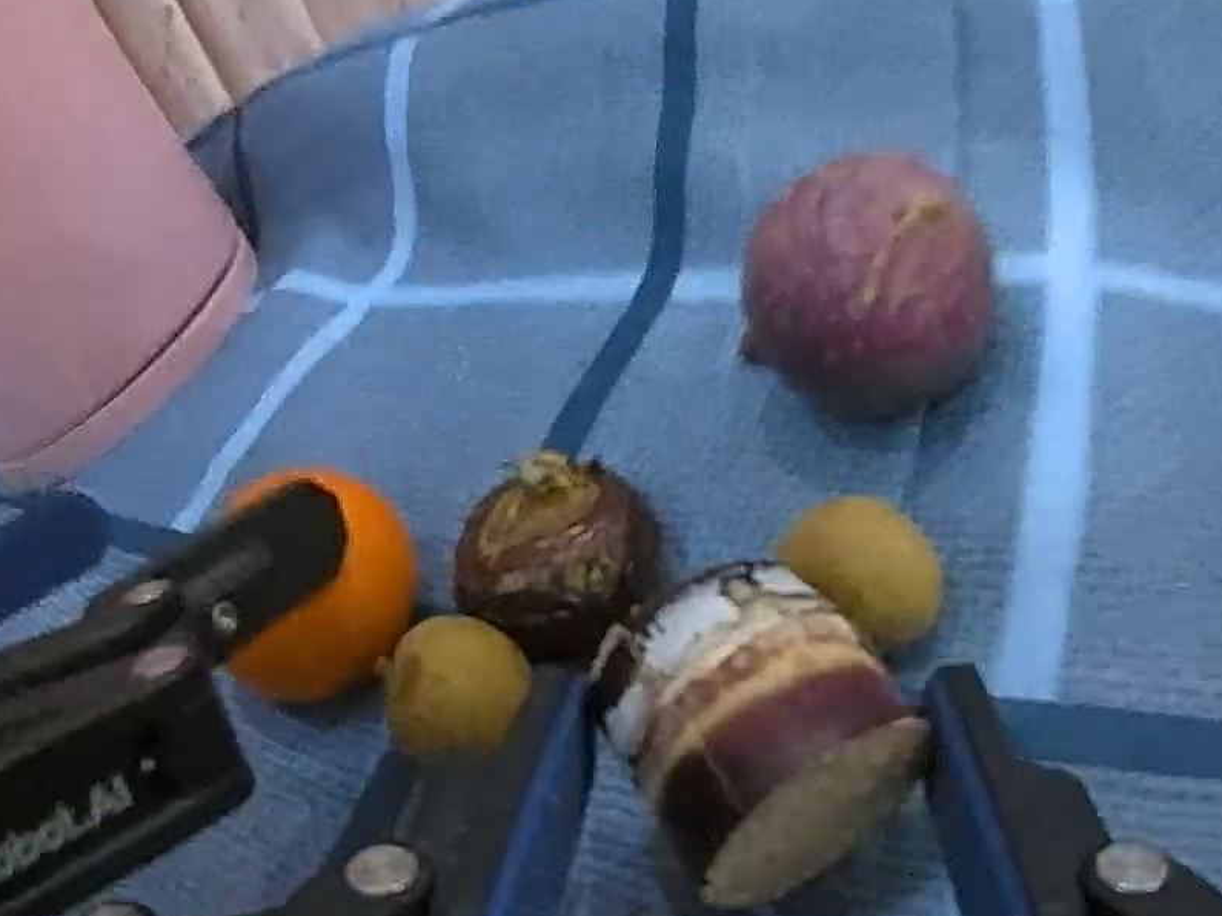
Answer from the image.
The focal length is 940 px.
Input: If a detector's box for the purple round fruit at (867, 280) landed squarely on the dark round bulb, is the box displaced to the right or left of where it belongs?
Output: left
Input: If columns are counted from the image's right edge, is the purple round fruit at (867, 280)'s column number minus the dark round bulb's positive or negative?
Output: negative
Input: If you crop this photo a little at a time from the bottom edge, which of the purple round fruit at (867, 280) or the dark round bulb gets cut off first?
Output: the dark round bulb
